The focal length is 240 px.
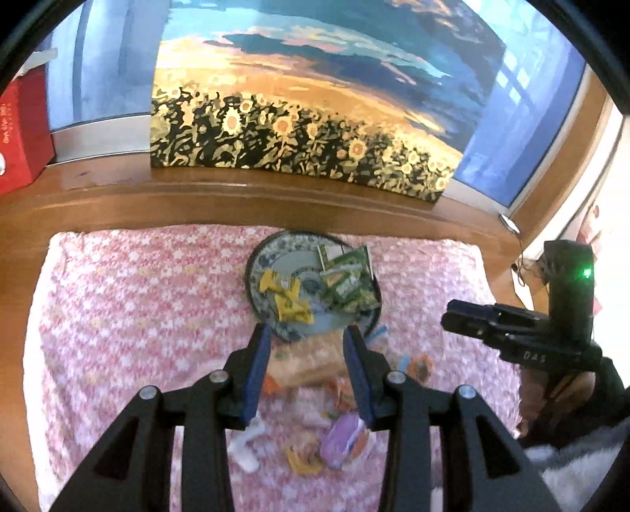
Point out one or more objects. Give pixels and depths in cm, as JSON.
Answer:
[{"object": "white packet", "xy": [247, 462], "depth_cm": 15.1}, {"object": "sunflower painting", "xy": [299, 130], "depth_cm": 26.8}, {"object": "wooden ledge", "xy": [275, 197], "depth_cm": 28.9}, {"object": "purple packet", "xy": [344, 435], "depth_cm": 18.2}, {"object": "blue patterned plate", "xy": [260, 258], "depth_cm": 29.7}, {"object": "orange snack bag", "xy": [307, 362], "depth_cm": 20.2}]

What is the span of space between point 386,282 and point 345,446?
241 mm

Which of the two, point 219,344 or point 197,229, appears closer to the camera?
point 219,344

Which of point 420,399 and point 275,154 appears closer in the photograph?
point 420,399

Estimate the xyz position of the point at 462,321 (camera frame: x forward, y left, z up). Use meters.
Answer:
(0.173, -0.136, -0.046)

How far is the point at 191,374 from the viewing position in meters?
0.194

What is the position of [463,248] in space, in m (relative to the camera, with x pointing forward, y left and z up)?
(0.452, -0.352, 0.045)

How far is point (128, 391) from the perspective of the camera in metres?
0.157

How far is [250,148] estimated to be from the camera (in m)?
0.271

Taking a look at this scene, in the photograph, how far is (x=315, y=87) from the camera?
229 millimetres

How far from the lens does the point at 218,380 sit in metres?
0.073

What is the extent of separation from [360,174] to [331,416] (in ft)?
1.060

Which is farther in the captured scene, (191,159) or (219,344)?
(191,159)

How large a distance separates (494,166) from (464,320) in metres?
0.770

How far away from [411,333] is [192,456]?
1.039 feet

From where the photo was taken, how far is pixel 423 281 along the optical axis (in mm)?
378

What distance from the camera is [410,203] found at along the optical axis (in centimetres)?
38.1

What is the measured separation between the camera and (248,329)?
245 millimetres
